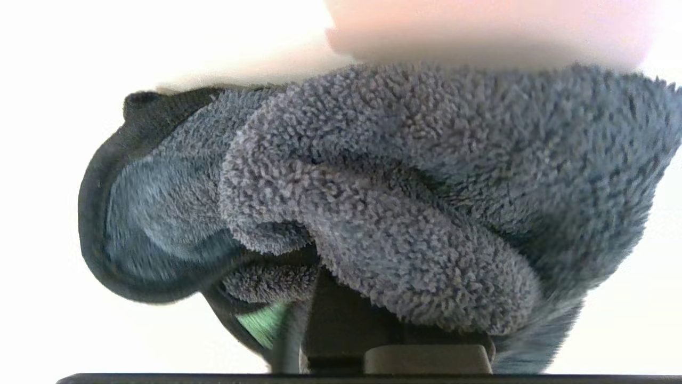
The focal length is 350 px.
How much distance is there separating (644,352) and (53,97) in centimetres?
25.3

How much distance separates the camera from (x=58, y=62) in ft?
0.396

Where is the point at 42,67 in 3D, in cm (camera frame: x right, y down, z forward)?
(-10.7, -4.7, 12.2)

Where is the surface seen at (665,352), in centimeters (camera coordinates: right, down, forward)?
(13.0, 6.3, 13.7)

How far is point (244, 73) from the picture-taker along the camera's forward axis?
4.54 inches

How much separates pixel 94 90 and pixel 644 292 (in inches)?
8.90

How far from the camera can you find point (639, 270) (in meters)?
0.135

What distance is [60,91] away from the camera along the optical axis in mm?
126

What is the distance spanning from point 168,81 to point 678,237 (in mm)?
199

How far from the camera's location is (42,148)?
138mm

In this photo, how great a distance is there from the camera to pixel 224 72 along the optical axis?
4.56 inches

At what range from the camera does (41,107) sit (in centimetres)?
13.0

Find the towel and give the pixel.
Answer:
[404, 202]

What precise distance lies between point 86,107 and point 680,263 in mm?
236

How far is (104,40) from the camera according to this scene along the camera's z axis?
11.6cm
